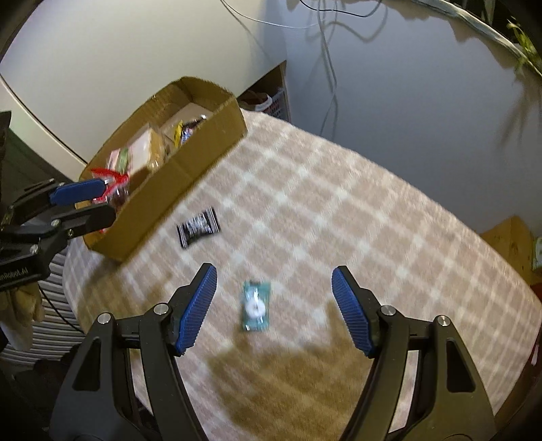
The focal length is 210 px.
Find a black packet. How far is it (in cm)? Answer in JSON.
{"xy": [198, 226], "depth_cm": 21.4}
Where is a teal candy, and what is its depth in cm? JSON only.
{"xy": [255, 305], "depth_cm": 17.8}
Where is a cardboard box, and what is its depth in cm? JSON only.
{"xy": [189, 163], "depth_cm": 21.8}
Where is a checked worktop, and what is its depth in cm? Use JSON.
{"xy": [339, 210], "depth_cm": 20.2}
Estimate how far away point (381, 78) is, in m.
0.416
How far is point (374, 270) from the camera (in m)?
0.174
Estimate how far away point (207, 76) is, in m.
0.388
